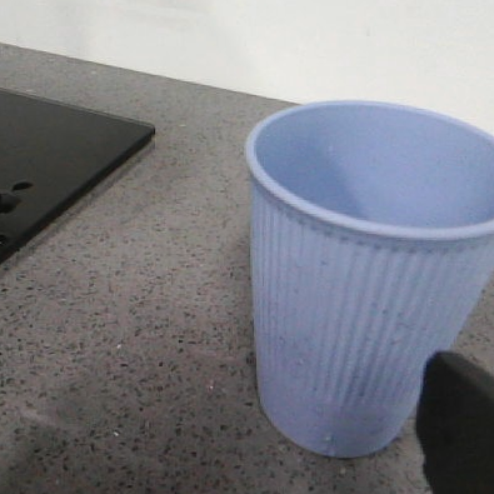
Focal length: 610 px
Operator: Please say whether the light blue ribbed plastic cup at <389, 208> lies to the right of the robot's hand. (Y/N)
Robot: Y
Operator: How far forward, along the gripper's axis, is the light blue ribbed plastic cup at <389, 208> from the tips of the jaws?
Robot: about 11.3 cm
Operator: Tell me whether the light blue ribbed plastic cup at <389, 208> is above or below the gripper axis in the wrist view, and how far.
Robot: 0.1 cm up
